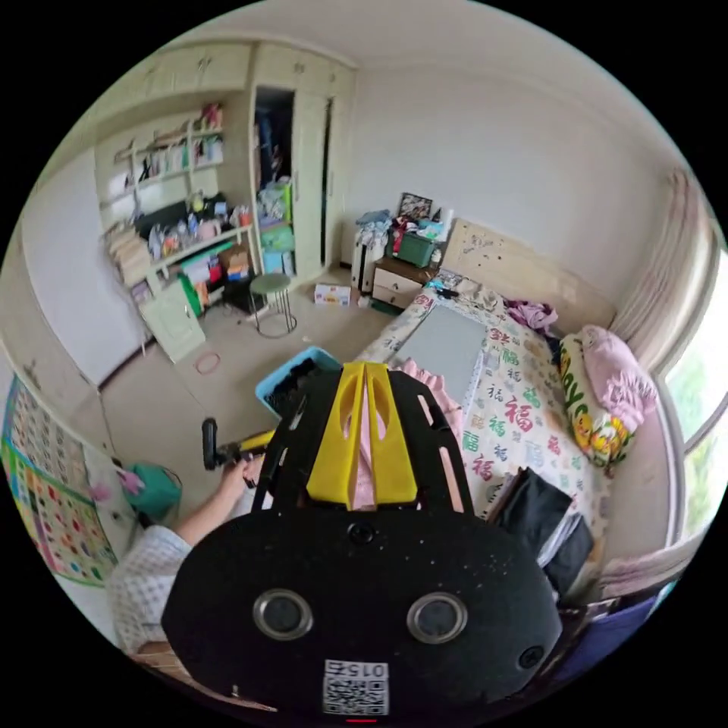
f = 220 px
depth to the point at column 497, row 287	2.56 m.
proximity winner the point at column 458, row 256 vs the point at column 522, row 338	The point at column 522, row 338.
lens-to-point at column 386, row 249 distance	2.78 m.
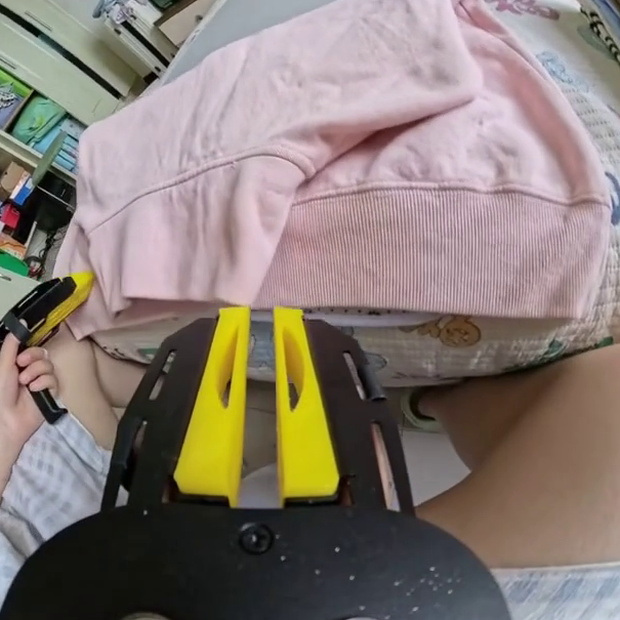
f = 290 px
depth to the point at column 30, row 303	0.32 m.
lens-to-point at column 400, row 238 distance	0.27 m.
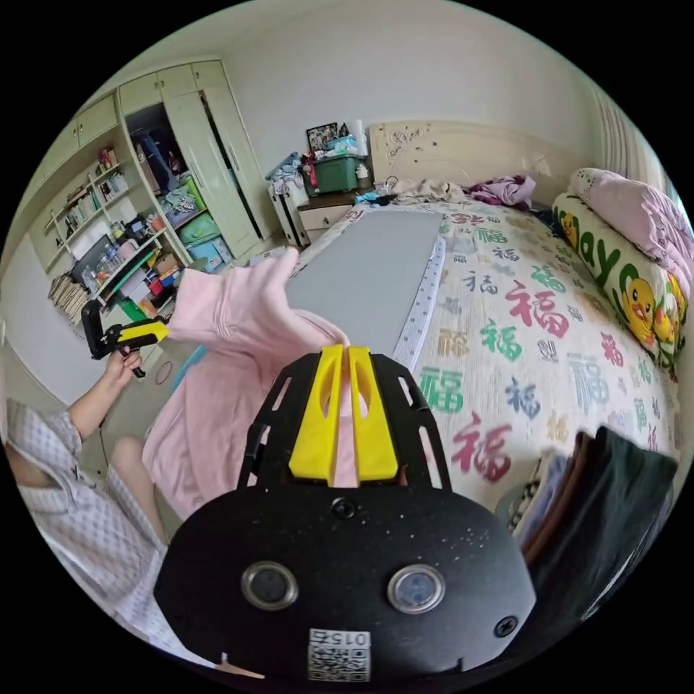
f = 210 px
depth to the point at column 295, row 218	2.18 m.
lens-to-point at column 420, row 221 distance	1.14 m.
